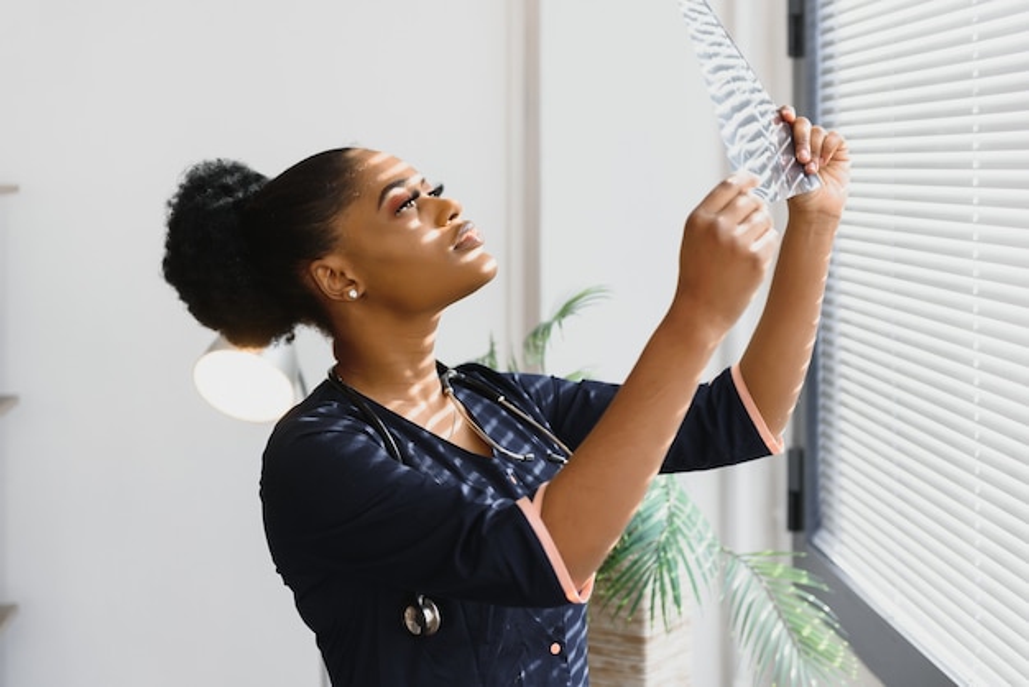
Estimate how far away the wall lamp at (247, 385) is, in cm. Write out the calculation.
Endpoints: (192, 379), (299, 379)
Real span ~ 15.3 cm
Span in the image = 299 - 192 = 107 px
Focal length ~ 1320 px
Distance from the camera = focal length * real span / span in the image = 1320 * 15.3 / 107 = 188.7 cm
